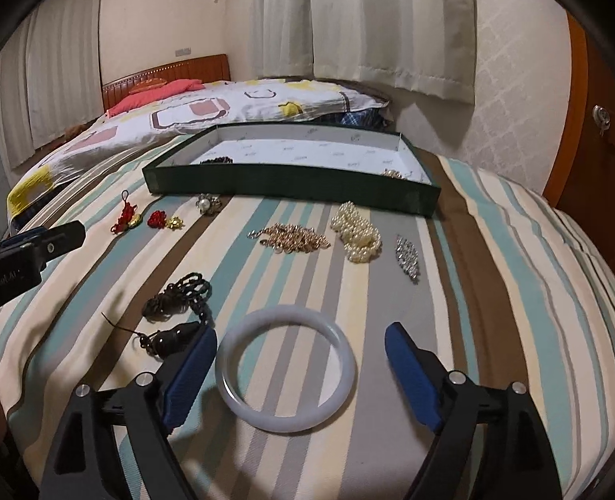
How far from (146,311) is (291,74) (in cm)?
147.5

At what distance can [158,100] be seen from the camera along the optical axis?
1.50 meters

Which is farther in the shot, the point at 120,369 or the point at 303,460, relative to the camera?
the point at 120,369

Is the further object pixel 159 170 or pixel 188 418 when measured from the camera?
pixel 159 170

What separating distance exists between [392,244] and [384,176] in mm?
64

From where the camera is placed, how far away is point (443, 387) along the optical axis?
64 mm

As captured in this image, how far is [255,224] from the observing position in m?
0.21

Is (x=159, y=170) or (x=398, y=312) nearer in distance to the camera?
(x=398, y=312)

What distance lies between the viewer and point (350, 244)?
183 mm

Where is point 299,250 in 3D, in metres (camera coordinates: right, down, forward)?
(-0.006, 0.000, 0.183)

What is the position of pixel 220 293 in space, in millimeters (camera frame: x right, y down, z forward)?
(-56, 28, 150)

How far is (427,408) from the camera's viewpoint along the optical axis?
63 mm

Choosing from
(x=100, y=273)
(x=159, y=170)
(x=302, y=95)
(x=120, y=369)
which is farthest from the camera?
(x=302, y=95)

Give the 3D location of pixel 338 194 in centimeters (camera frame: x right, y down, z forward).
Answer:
(2.9, -5.3, 23.0)

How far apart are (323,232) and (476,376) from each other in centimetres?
15.7

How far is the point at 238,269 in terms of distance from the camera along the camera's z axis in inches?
6.57

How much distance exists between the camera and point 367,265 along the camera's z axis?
0.570 ft

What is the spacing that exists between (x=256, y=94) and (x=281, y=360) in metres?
0.94

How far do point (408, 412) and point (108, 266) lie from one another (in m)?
0.24

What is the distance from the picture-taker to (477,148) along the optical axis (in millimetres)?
672

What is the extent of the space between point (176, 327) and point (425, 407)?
124 mm

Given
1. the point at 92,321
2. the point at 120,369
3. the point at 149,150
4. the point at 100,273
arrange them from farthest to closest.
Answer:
the point at 149,150, the point at 100,273, the point at 92,321, the point at 120,369

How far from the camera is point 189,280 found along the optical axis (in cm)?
15.0
